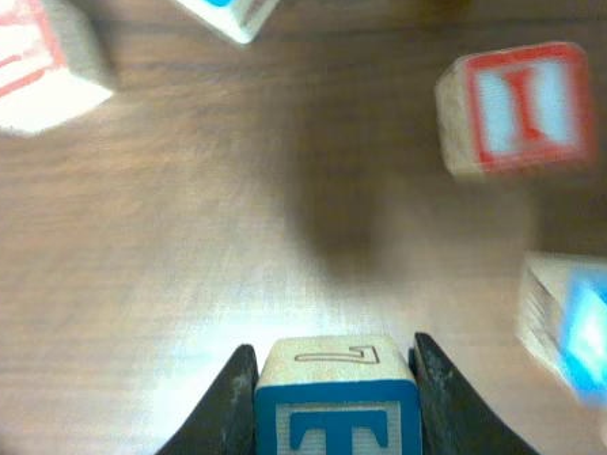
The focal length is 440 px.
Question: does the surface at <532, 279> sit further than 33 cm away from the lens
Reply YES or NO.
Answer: NO

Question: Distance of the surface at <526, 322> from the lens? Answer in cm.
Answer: 14.5 cm

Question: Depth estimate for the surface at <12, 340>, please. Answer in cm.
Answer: 16.3 cm

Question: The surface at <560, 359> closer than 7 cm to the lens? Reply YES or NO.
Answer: NO

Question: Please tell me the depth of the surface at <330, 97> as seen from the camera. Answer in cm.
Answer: 14.6 cm

